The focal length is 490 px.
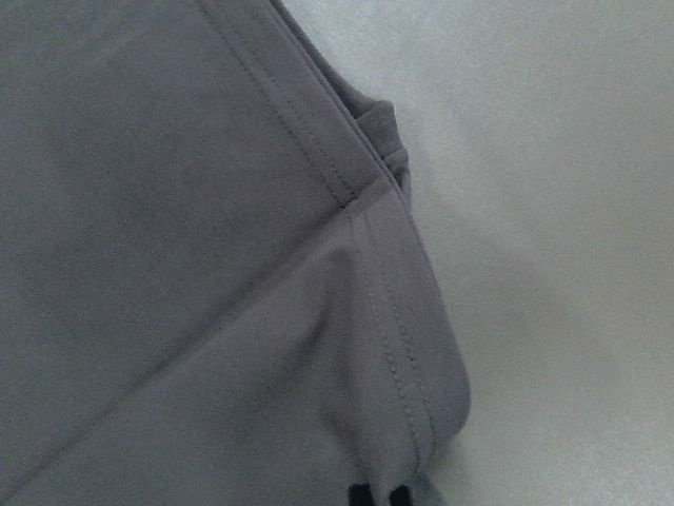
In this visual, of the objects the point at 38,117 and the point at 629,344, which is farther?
the point at 38,117

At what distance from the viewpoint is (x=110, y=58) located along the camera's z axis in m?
0.204

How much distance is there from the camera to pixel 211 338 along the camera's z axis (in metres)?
0.185

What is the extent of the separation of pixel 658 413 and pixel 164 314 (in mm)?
193

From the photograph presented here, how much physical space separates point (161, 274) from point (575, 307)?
0.162 metres

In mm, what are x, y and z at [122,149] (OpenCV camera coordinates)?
(-90, -42, 202)

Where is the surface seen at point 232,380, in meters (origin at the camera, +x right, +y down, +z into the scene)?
(-0.039, 0.047, 0.180)

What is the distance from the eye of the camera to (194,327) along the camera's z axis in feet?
0.623

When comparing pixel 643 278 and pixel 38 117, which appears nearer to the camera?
pixel 643 278

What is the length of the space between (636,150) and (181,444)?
205mm

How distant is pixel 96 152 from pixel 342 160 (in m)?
0.105

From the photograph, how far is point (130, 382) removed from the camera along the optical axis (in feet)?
0.630

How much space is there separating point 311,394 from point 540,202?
0.369ft

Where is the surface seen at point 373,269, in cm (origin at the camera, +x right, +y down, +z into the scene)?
(1.2, 0.6, 17.3)

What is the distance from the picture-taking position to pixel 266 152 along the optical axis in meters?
0.194

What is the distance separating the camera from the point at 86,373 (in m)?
0.195

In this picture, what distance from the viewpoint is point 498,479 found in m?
0.186

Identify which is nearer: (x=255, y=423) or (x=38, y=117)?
(x=255, y=423)

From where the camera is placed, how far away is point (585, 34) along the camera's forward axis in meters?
0.187

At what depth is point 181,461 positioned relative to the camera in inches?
7.20
